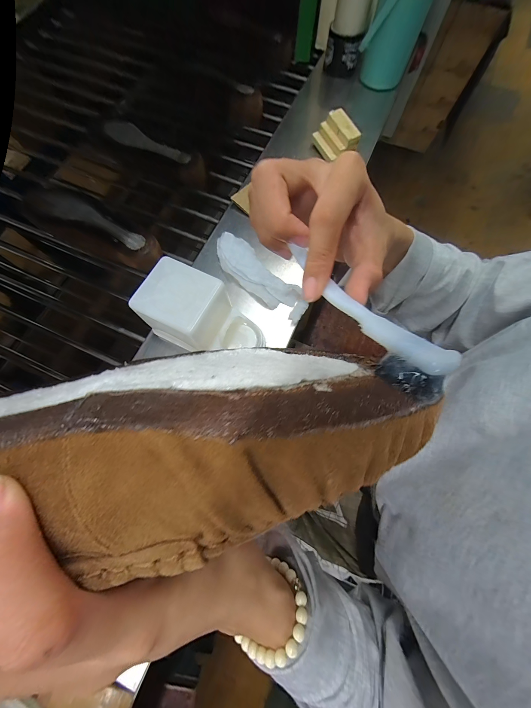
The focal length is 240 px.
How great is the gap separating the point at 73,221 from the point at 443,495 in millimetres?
695

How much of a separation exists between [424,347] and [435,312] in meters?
0.26

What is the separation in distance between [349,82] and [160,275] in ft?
2.83

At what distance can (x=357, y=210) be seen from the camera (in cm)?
15.7

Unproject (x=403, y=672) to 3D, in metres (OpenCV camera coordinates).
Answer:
(0.094, 0.217, 0.166)

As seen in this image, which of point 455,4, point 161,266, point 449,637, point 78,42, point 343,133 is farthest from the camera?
point 455,4

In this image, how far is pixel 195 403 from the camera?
8.4 centimetres

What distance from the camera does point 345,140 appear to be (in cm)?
54.0

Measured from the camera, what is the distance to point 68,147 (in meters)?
0.62

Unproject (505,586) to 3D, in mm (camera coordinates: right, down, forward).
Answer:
(135, 131, 137)

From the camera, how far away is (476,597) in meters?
0.15

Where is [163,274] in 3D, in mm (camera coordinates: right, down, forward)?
(-149, -115, 354)

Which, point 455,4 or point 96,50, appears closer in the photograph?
point 96,50

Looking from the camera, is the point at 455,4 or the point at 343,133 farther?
the point at 455,4

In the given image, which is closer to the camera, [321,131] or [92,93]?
[321,131]

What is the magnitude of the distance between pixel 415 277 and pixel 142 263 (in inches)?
18.91

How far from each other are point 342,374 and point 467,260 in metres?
0.28

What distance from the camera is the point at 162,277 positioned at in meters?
0.35

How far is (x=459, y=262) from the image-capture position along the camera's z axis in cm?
26.5

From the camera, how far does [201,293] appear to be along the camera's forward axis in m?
0.35

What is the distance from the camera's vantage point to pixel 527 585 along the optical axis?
13.1cm

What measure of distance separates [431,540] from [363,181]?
25.1cm

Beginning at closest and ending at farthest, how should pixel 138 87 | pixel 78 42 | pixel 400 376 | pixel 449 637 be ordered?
1. pixel 400 376
2. pixel 449 637
3. pixel 138 87
4. pixel 78 42
